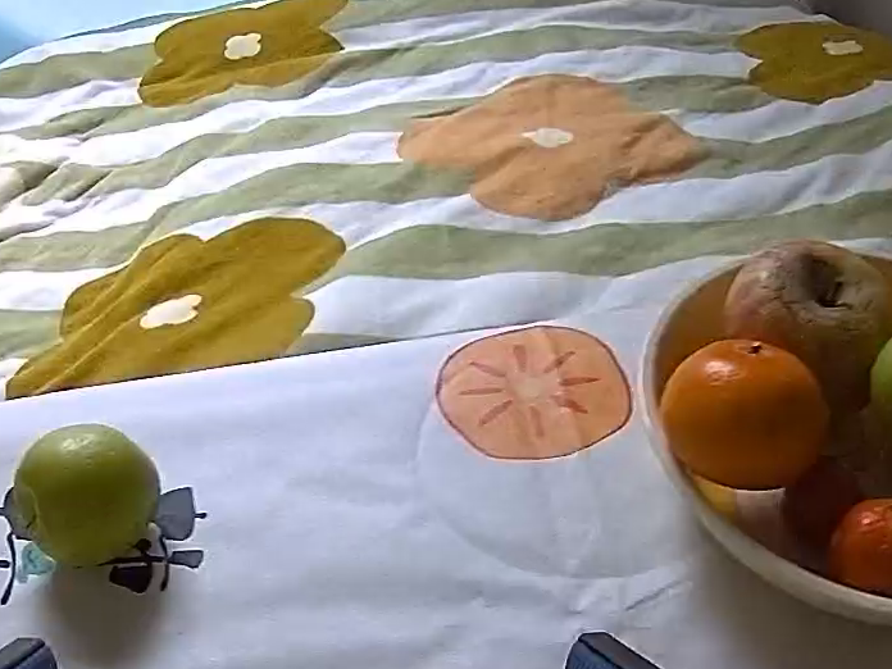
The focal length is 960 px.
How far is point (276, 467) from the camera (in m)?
0.393
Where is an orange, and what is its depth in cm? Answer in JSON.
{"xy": [743, 410], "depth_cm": 28.5}
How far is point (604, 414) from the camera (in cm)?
38.1
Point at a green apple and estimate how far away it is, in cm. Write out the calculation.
Location: (87, 486)
Endpoints: (33, 442), (136, 540)
Size in the image = √((136 - 33)² + (540 - 442)²) = 142 px
Real size ≈ 5.4 cm
Depth = focal length × real size / size in the image = 960 × 5.4 / 142 = 36.5 cm
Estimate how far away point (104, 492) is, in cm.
34.8
